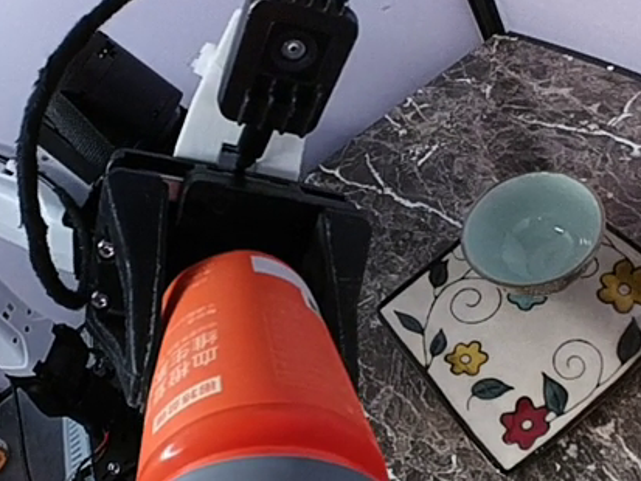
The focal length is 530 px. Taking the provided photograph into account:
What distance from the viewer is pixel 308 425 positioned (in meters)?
0.085

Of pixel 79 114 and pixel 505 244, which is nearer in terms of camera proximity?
pixel 79 114

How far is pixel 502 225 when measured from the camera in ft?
1.436

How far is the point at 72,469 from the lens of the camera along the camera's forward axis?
55.0 cm

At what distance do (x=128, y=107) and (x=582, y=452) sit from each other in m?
0.367

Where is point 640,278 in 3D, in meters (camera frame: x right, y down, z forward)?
(0.263, 0.027, 0.383)

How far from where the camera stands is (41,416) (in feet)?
2.125

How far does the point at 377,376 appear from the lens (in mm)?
464

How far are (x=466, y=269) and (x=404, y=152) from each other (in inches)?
9.00

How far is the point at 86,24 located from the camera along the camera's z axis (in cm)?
14.4

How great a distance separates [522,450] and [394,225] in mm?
298

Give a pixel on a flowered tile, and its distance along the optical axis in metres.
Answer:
(530, 354), 0.396 metres

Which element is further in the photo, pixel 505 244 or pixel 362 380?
pixel 362 380

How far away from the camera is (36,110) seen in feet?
0.475

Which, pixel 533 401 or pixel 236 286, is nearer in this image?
pixel 236 286

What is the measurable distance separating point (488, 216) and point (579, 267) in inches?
4.03

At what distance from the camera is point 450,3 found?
0.758m

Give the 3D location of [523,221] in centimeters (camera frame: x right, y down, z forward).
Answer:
(17.6, -1.8, 43.8)
